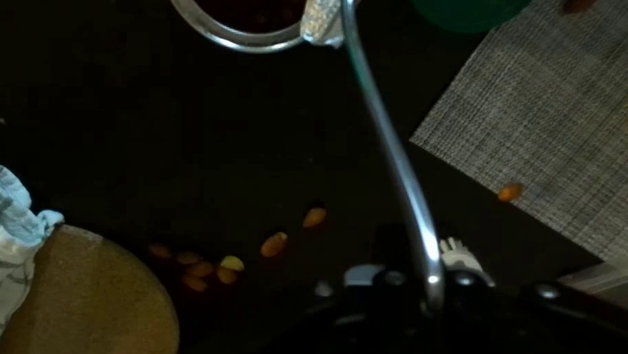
Q: Can you tell how much farther the camera is from pixel (x=538, y=271) than from pixel (x=26, y=257)? No need to be exact. Tell me briefly.
A: That's about 84 mm.
Q: What's the as-the-crow-flies distance from pixel (x=26, y=257) to pixel (x=374, y=156)? No need to be exact. Tell me briefly.
A: Roughly 229 mm in a straight line.
Q: From pixel (x=538, y=271), how far is pixel (x=270, y=288)? No need to be exact. Tell me briefly.
A: 207 mm
Q: Could you tell me how far apart pixel (x=239, y=266) and pixel (x=286, y=150) really are? No need to be exact. Tell me briefly.
A: Just about 96 mm.
Q: i need the depth for pixel (x=374, y=156)
No need to be exact. Tell me briefly.
A: 339 mm, roughly.
Q: Give the depth of pixel (x=205, y=204) relative to the camera. No need to be exact. Tell me briefly.
A: Maybe 343 mm.
Q: Say the depth of pixel (x=270, y=288). No need to be exact. Tell me briefly.
A: About 377 mm from the camera.
